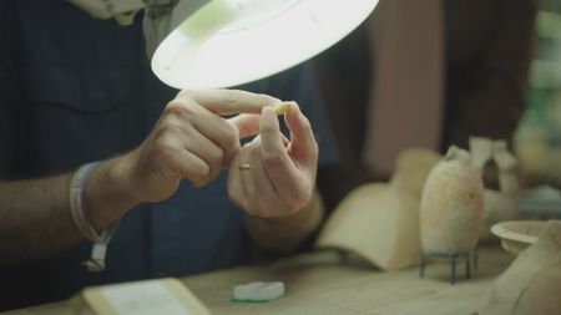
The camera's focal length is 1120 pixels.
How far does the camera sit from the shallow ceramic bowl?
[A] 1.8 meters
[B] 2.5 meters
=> [A]
